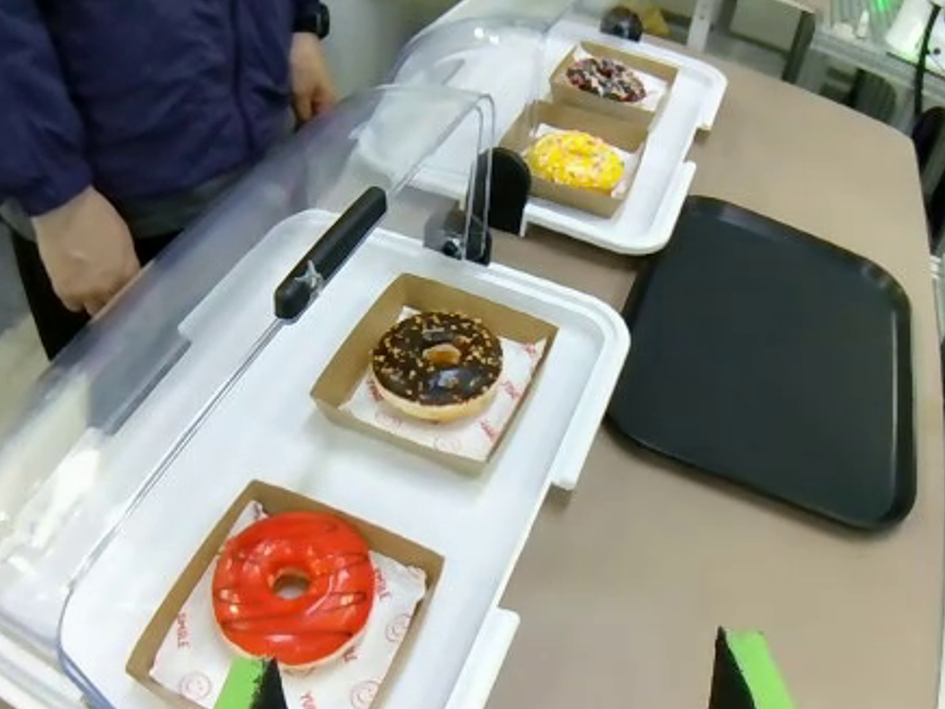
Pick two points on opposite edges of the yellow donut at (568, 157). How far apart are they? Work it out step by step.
Physical size ≈ 9.3 cm
Opposite edges: (528, 149), (622, 168)
Size in the image = √((622 - 528)² + (168 - 149)²) = 96 px
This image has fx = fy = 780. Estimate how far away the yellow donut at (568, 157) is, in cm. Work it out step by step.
Distance from the camera = focal length × physical size / size in the image = 780 × 9.3 / 96 = 75.6 cm
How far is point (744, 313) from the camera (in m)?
0.654
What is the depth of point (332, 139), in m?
0.472
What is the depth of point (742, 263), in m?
0.700
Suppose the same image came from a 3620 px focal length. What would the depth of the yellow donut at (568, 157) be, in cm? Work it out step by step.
Distance from the camera = focal length × physical size / size in the image = 3620 × 9.3 / 96 = 350.7 cm
